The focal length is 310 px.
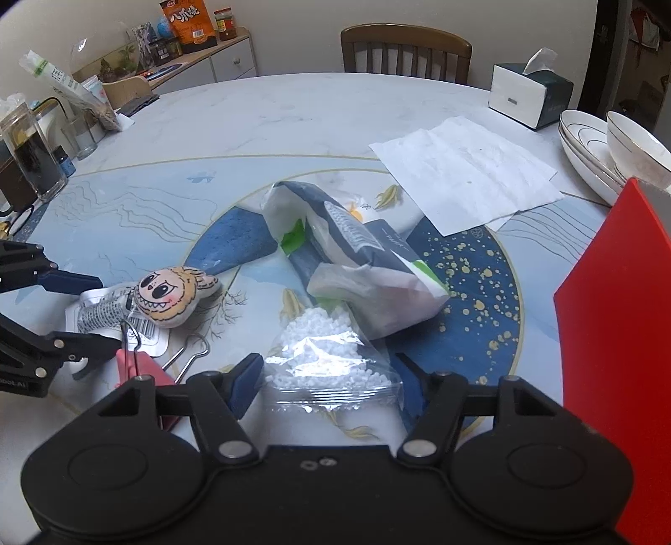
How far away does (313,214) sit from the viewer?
155mm

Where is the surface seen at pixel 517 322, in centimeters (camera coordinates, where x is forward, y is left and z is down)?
(17.5, -12.2, 2.3)

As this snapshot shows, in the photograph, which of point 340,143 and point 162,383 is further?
point 340,143

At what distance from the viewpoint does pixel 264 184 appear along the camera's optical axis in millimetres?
276

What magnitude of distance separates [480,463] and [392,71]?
1224 millimetres

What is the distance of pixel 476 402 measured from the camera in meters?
0.08

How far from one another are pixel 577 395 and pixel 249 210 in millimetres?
276

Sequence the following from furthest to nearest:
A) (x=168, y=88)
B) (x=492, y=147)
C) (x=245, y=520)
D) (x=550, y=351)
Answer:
(x=168, y=88)
(x=492, y=147)
(x=550, y=351)
(x=245, y=520)

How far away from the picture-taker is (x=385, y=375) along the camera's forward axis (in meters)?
0.13

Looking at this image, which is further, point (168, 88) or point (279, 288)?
point (168, 88)

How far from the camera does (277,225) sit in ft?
0.63

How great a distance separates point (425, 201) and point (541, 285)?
0.12m

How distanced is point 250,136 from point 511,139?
1.059ft

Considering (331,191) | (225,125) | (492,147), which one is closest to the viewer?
(331,191)

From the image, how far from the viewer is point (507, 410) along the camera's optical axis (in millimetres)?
65

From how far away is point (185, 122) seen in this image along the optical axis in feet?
1.34

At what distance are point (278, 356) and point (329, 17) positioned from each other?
3.901 ft

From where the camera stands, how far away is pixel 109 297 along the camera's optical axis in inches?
7.56

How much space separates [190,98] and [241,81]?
10.6 centimetres

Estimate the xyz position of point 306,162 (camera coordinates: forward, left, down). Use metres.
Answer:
(0.293, 0.022, -0.124)

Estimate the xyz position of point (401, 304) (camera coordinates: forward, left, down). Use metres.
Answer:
(0.141, -0.034, 0.008)

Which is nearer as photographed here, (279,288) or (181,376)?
(181,376)

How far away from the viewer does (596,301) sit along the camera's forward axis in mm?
126
